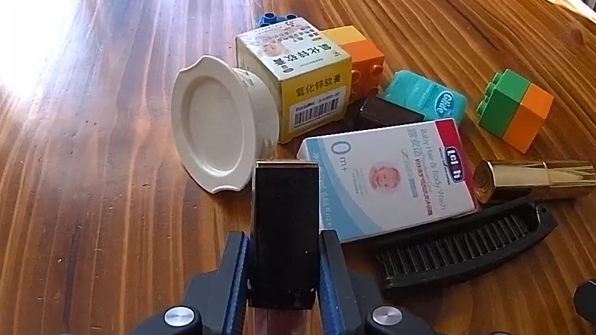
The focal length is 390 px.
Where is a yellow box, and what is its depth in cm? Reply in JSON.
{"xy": [303, 69], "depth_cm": 18.7}
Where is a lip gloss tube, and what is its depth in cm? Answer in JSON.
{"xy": [282, 272], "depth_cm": 10.6}
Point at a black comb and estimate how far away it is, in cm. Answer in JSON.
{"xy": [456, 249], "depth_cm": 15.4}
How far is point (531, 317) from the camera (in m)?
0.139
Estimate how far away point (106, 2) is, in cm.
34.5
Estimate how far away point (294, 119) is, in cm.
20.2
